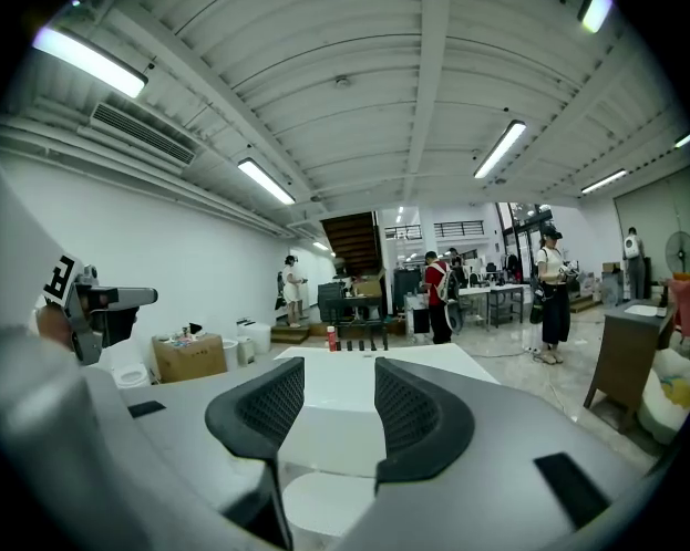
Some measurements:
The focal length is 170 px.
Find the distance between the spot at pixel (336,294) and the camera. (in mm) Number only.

3488

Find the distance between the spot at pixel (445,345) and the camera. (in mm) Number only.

1202

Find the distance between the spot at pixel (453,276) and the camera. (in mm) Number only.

2110

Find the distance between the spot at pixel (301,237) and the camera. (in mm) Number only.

4583

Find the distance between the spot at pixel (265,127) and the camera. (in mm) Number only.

1324

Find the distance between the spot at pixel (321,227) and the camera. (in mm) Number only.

4145

